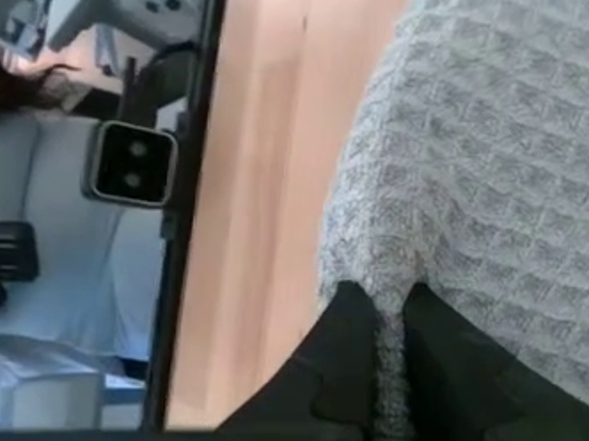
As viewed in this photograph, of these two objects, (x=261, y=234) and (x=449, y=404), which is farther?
(x=261, y=234)

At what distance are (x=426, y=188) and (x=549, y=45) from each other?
3.6 centimetres

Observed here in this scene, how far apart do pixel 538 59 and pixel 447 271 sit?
4.3cm

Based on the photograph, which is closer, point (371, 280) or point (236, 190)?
point (371, 280)

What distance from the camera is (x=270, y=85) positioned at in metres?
0.290

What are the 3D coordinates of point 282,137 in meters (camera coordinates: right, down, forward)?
(-0.005, -0.039, 0.273)

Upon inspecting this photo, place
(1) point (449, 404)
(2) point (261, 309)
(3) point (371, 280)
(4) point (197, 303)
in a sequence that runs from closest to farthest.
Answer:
(1) point (449, 404) → (3) point (371, 280) → (2) point (261, 309) → (4) point (197, 303)

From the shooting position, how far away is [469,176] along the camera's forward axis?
10.1 cm

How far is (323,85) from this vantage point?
25.2 cm

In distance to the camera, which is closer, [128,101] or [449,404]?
[449,404]

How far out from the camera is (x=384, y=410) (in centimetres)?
8.9

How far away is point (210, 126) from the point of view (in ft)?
1.126

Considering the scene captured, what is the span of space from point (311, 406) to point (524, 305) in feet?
0.170

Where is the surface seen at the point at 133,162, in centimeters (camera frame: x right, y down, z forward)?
(-9.0, -3.3, 33.5)

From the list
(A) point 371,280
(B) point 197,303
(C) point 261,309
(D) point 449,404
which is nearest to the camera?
(D) point 449,404

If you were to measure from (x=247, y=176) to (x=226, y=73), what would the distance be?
0.075 metres

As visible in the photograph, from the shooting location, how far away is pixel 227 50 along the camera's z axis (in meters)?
0.338

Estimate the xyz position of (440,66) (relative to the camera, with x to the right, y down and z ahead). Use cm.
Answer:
(2.7, -2.8, 10.3)

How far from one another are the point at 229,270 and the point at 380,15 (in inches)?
5.66

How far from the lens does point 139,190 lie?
336 mm

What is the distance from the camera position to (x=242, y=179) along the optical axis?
300mm

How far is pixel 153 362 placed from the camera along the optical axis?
1.141ft
